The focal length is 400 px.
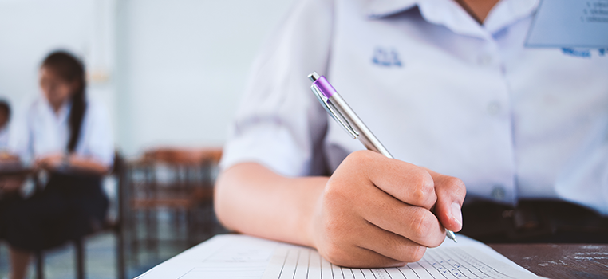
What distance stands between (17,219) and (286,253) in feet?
5.57

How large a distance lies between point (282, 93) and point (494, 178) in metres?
0.30

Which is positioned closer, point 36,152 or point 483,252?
point 483,252

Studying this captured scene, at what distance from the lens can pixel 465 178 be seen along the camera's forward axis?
0.50m

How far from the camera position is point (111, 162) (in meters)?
1.88

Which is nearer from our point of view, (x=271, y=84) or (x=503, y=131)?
(x=503, y=131)

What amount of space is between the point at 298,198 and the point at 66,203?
1.61m

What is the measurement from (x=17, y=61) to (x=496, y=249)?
16.3 ft

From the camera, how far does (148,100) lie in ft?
13.6

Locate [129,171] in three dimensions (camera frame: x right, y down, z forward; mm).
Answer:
(-1341, 248, 3115)

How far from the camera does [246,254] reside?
1.20 ft

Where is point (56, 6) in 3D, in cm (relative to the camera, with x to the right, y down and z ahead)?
(-251, -135, 410)

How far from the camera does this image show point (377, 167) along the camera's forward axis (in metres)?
0.28

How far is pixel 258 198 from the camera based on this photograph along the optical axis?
1.42 ft

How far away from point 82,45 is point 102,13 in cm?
37

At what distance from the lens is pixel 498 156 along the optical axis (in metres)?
0.49

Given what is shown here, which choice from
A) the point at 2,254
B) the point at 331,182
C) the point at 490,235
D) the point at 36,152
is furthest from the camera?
the point at 2,254

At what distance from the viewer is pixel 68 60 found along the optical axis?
186cm

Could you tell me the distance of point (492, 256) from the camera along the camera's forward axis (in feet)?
1.07

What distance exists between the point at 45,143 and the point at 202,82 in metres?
2.20

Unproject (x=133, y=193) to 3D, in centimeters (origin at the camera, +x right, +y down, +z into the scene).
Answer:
(-135, 43, 322)

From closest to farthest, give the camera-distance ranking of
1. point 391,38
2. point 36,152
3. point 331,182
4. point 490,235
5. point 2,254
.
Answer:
point 331,182 → point 490,235 → point 391,38 → point 36,152 → point 2,254

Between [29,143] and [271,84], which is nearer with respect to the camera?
[271,84]
